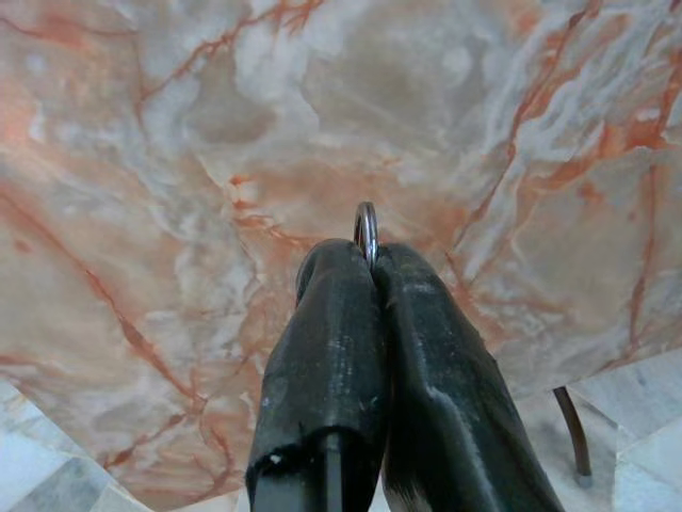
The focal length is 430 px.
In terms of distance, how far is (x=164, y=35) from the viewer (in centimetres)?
29.0

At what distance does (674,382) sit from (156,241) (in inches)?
39.04

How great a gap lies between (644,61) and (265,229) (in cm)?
36.1

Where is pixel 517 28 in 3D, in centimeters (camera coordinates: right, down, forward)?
(13.9, -17.5, 33.3)

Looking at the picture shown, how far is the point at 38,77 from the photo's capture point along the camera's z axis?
0.292m

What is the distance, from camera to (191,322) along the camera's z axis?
430 mm

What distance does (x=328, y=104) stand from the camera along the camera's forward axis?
335 mm

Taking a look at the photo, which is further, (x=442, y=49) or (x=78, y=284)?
(x=78, y=284)

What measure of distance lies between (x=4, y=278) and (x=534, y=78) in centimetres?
48.4

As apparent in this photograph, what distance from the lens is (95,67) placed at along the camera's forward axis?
0.294m

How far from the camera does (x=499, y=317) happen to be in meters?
0.504

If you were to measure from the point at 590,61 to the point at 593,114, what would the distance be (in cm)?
4.9

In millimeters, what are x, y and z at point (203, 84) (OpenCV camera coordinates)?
(-99, -122, 311)

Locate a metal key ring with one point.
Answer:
(367,226)

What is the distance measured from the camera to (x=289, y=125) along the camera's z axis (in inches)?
13.32

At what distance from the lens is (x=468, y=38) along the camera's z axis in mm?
330

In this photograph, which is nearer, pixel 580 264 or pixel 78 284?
pixel 78 284

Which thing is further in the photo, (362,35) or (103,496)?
(103,496)
